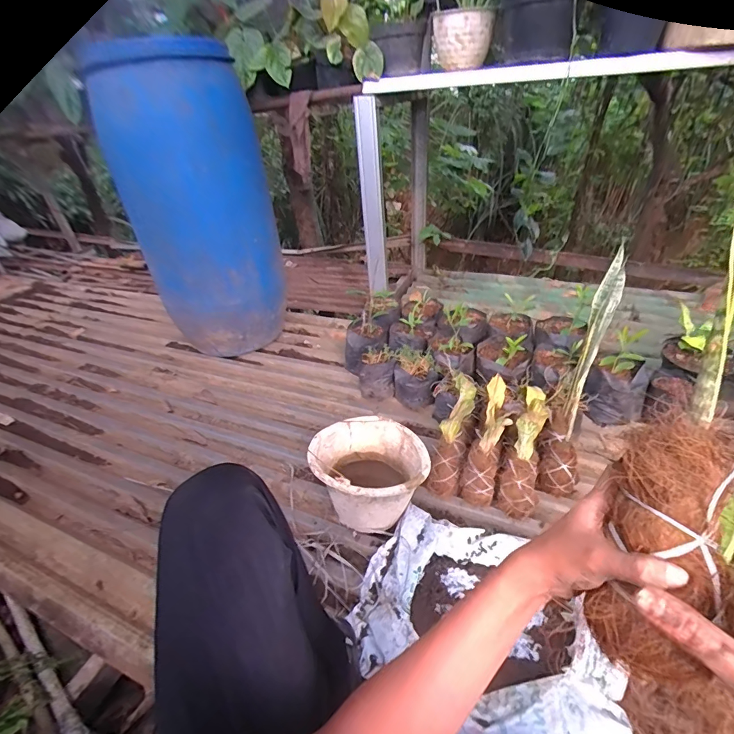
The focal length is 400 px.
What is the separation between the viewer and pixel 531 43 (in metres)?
0.99

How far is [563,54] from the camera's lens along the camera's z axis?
3.172ft

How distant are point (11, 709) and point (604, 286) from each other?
3.969ft

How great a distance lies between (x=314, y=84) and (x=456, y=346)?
0.98m

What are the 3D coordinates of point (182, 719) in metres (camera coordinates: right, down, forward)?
(-0.168, 0.320, 0.362)

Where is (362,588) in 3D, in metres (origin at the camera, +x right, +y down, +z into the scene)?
(-0.009, 0.426, 0.764)

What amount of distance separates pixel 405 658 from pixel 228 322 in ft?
3.98

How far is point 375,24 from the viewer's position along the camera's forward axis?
111.9 centimetres

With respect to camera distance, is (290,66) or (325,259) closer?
(290,66)

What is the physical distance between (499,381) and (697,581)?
0.76 meters

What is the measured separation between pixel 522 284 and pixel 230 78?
4.376 ft

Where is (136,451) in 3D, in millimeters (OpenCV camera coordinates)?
(-656, 240, 1134)

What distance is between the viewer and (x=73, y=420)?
121.5 centimetres

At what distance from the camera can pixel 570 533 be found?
33.0cm

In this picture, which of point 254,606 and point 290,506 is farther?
point 290,506

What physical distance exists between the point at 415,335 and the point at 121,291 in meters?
1.73

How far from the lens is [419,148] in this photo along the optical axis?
5.564 feet

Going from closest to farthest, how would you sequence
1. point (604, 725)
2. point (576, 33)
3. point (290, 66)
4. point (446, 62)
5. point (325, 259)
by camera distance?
point (604, 725)
point (576, 33)
point (446, 62)
point (290, 66)
point (325, 259)

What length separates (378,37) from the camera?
112.6cm

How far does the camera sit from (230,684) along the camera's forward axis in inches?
14.12

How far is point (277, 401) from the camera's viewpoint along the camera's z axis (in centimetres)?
127.3

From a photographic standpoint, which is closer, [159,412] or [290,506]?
[290,506]

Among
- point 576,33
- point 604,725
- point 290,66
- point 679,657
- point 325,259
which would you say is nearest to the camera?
point 679,657
